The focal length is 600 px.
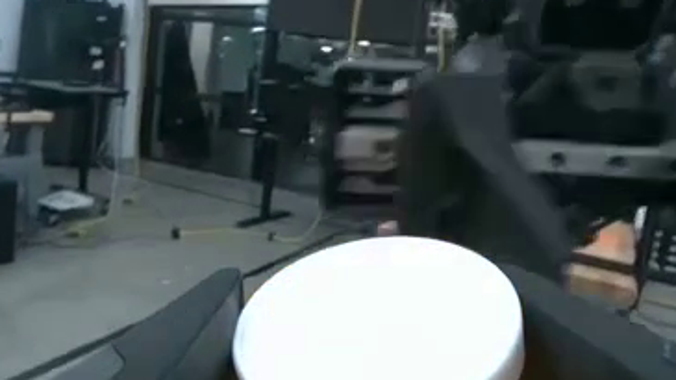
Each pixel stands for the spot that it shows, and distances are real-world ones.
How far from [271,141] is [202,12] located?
1.483m

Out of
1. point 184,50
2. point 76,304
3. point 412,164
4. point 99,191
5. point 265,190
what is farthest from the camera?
point 184,50

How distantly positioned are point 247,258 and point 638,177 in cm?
412.7

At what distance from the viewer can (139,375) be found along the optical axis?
66 mm

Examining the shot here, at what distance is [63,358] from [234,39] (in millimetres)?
3673

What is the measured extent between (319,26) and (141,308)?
3127 mm

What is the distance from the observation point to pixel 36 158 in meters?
3.873

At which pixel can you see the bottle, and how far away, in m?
[380, 369], 0.085 m

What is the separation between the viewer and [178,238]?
445.1 cm

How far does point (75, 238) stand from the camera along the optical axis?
4146mm

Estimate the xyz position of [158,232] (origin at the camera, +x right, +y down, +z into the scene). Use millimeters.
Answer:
(-1380, 325, 4531)

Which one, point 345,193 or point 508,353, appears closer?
point 508,353

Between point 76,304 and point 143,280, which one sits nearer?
point 76,304

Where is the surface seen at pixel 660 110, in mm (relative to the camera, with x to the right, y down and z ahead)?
(114, -28, 218)

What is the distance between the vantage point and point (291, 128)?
17.192ft

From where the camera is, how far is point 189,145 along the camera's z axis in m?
5.813

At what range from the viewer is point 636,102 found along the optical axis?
0.714ft

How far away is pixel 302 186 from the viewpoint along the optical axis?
5.507m
